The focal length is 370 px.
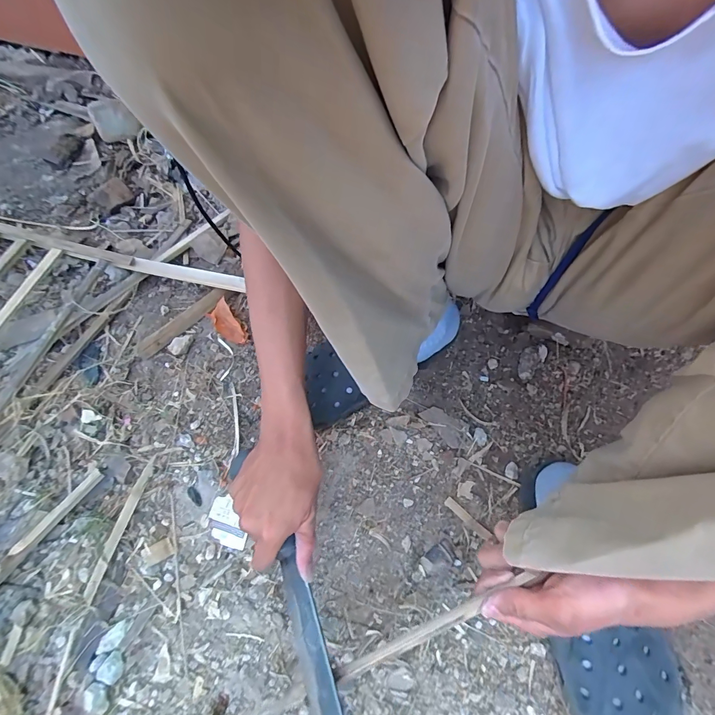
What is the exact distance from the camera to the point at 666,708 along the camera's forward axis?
345 millimetres

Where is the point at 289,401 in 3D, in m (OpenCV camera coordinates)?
(-0.073, 0.048, 0.399)

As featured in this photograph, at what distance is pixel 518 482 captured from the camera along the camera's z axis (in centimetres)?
50.3

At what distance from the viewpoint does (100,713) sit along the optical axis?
1.234ft

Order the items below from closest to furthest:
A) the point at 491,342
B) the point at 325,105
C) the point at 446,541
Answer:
the point at 325,105 → the point at 446,541 → the point at 491,342

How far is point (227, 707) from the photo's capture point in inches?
15.20

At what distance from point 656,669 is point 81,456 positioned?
2.294 ft

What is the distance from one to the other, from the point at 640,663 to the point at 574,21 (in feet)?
1.706

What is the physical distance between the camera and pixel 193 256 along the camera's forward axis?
656mm

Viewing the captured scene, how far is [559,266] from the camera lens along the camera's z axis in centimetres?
36.4

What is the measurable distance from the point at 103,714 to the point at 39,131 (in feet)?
3.267

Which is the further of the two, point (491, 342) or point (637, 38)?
point (491, 342)

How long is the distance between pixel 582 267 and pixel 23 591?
2.278 ft

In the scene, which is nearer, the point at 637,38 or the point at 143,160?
the point at 637,38

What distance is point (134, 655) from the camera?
404 millimetres

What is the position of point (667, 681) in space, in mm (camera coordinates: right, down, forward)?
(300, 314, 356)

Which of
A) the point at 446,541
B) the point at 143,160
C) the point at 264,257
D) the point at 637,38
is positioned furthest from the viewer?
the point at 143,160

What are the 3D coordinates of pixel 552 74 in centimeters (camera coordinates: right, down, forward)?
(10.4, -15.1, 19.6)

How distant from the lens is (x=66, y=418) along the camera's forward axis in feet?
1.674

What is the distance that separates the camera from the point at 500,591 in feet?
1.035

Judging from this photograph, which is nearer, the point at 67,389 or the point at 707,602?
the point at 707,602

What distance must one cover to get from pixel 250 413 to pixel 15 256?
1.541ft

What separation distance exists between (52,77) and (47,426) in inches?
33.28
